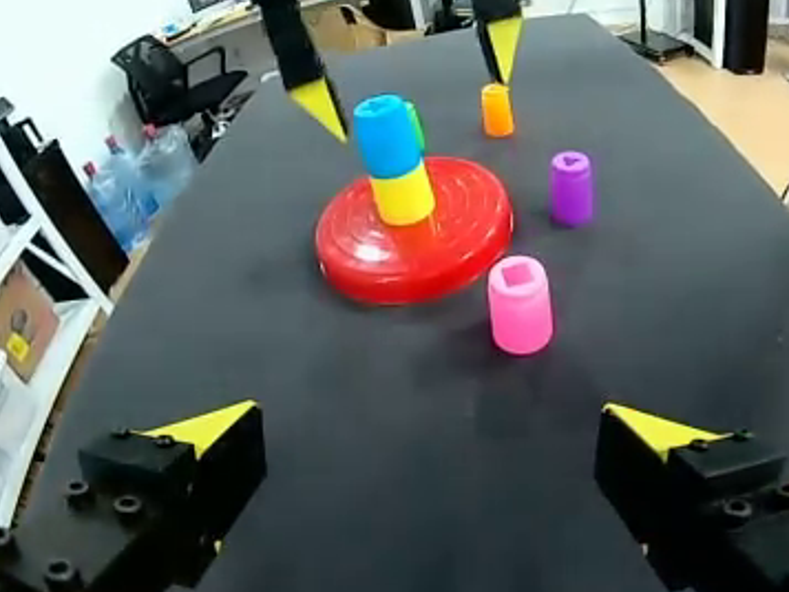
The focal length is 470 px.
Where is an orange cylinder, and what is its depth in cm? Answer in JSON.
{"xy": [498, 115], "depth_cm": 49.8}
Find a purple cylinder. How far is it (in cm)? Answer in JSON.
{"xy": [571, 171], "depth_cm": 34.8}
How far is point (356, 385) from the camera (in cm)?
29.9
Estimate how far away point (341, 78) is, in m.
0.79
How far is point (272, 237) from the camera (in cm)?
45.5
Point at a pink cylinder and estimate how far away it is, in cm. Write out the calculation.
Position in the image: (522, 314)
Edge pixels: (489, 308), (548, 302)
Size in pixels = sqrt((548 - 489)**2 + (308 - 302)**2) = 59 px
Physical size ~ 3.6 cm
Depth = focal length * physical size / size in pixels = 470 * 3.6 / 59 = 28.7 cm
